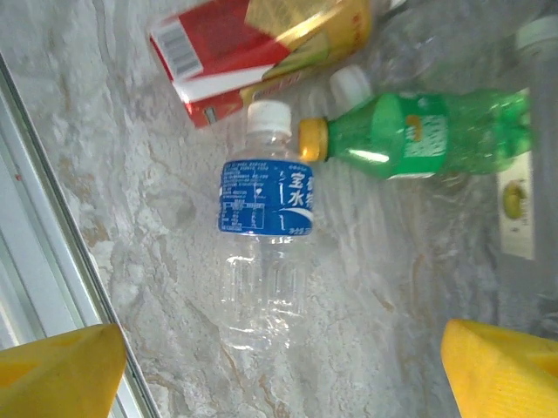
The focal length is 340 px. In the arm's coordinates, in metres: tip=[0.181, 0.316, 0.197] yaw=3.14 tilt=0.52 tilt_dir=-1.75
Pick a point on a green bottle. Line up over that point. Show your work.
Green bottle: at (396, 135)
Spot straight below the gripper: (260, 270)
Error right in the image ≈ 0.086 m
Error up in the image ≈ 0.090 m
Image right, in the arm's axes = (cos(yaw), sin(yaw)) = (cos(3.14), sin(3.14)) = (-1.000, 0.002)
Image up, in the arm's axes = (-sin(yaw), cos(yaw)) = (-0.002, -1.000)
Move = error right × image right + error up × image up = 0.086 × (-1.000, 0.002) + 0.090 × (-0.002, -1.000) = (-0.086, -0.090) m
New position = tip + move = (0.181, 0.316) + (-0.086, -0.090) = (0.095, 0.226) m
Length of the move = √((-0.086)² + (-0.090)²) = 0.124 m
Lined up to begin with (within 0.02 m)? 0.124 ≥ 0.02, so no
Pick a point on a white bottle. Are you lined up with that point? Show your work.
White bottle: at (266, 199)
Spot straight below the gripper: (260, 270)
Error right in the image ≈ 0.002 m
Error up in the image ≈ 0.049 m
Image right, in the arm's axes = (cos(yaw), sin(yaw)) = (cos(3.14), sin(3.14)) = (-1.000, 0.002)
Image up, in the arm's axes = (-sin(yaw), cos(yaw)) = (-0.002, -1.000)
Move = error right × image right + error up × image up = 0.002 × (-1.000, 0.002) + 0.049 × (-0.002, -1.000) = (-0.002, -0.049) m
New position = tip + move = (0.181, 0.316) + (-0.002, -0.049) = (0.179, 0.267) m
Length of the move = √((-0.002)² + (-0.049)²) = 0.049 m
Lined up (within 0.02 m)? 0.049 ≥ 0.02, so no
